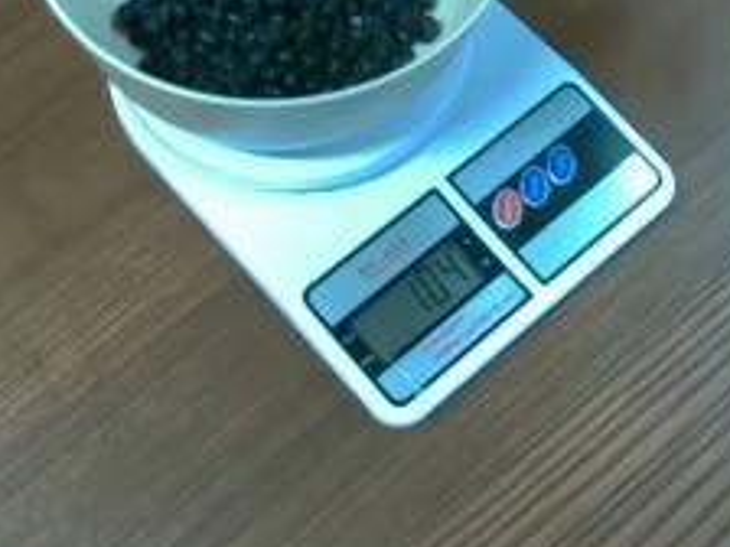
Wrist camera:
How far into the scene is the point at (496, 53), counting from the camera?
16.7 inches, roughly.
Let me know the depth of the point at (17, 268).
Looks like 16.1 inches.
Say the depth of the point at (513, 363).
Roughly 15.8 inches from the viewpoint.
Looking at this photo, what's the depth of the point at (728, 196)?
About 17.0 inches from the camera.
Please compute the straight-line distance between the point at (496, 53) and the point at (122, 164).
About 6.2 inches.
